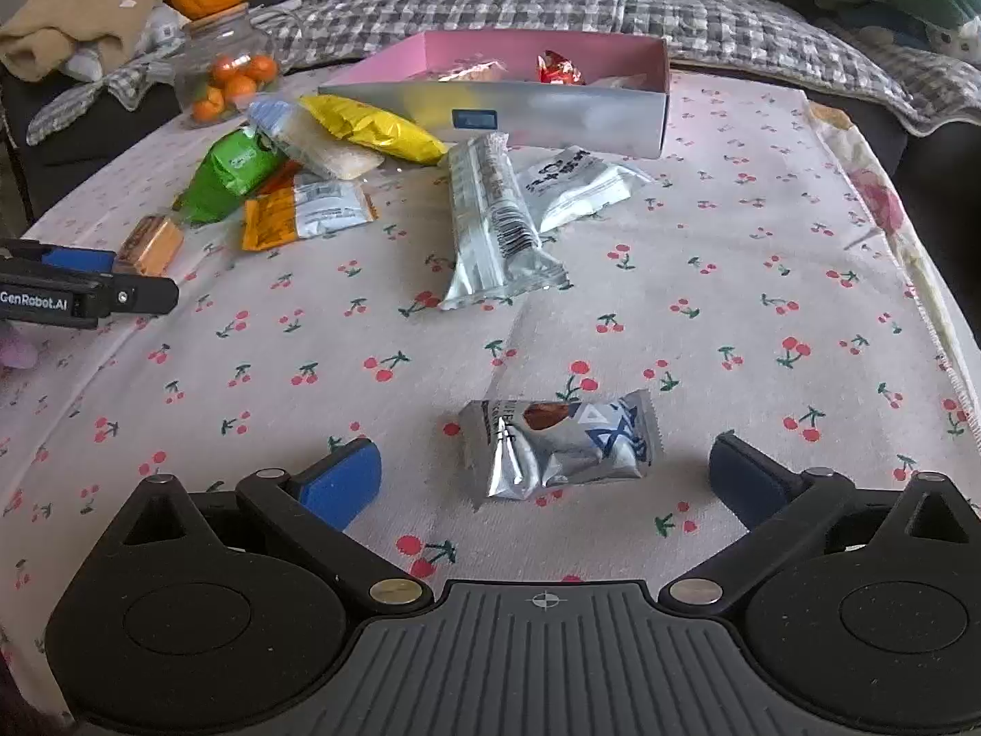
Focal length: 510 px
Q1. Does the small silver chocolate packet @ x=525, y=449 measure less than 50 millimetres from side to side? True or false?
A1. True

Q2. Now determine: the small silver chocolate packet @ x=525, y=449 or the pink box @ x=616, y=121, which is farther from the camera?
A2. The pink box

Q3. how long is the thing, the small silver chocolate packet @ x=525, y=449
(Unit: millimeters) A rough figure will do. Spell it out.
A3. Sixty-one millimetres

